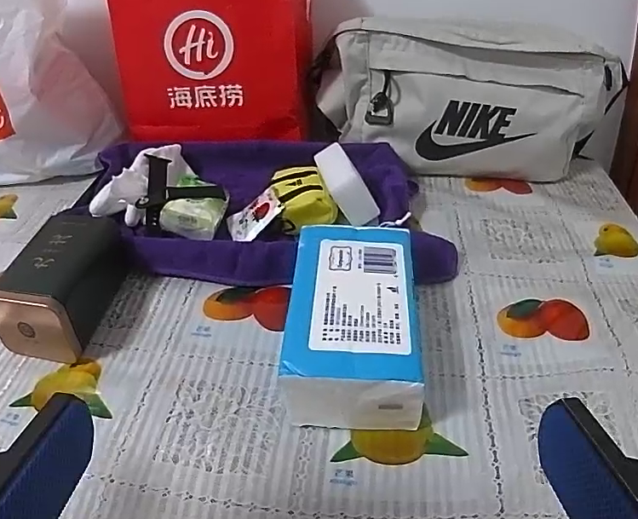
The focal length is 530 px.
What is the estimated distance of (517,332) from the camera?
40.7 centimetres

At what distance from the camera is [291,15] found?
1.771ft

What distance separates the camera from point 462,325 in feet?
1.375

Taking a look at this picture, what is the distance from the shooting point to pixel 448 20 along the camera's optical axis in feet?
2.069

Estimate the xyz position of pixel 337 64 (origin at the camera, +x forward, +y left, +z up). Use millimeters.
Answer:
(641, -24, 250)

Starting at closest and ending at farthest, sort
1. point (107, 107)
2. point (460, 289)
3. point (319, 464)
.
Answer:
1. point (319, 464)
2. point (460, 289)
3. point (107, 107)

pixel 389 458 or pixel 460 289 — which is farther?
pixel 460 289

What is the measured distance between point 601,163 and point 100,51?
0.798 m

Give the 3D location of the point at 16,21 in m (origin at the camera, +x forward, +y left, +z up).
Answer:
(0.486, 0.348, 0.271)

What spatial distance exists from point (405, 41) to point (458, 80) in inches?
2.99

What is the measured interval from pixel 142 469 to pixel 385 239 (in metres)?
0.248

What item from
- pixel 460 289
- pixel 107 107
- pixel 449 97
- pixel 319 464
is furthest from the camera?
pixel 107 107

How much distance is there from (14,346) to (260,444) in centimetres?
22.8

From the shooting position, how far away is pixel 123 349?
40.2 centimetres

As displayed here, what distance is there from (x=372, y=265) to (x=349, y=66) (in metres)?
0.307

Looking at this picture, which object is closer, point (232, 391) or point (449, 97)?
point (232, 391)

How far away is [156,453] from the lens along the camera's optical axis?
1.056 feet

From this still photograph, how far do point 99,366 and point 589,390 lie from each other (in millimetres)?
381

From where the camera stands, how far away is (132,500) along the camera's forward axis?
0.293 metres

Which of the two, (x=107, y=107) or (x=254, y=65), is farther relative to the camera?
(x=107, y=107)

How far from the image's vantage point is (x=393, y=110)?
1.919 feet

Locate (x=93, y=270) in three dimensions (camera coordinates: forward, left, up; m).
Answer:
(0.405, 0.186, -0.010)

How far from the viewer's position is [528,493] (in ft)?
0.948
